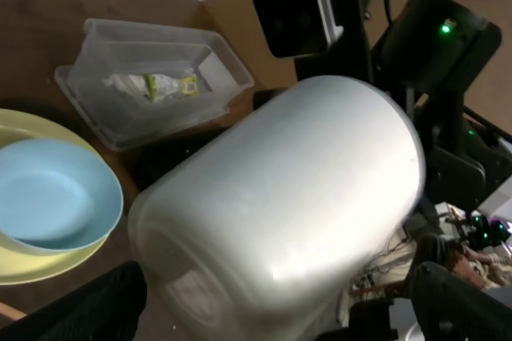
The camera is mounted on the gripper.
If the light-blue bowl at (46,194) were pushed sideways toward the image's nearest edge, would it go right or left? Left
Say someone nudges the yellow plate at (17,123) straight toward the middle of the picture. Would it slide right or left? Right
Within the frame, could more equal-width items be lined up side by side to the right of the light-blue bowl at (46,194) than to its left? Yes
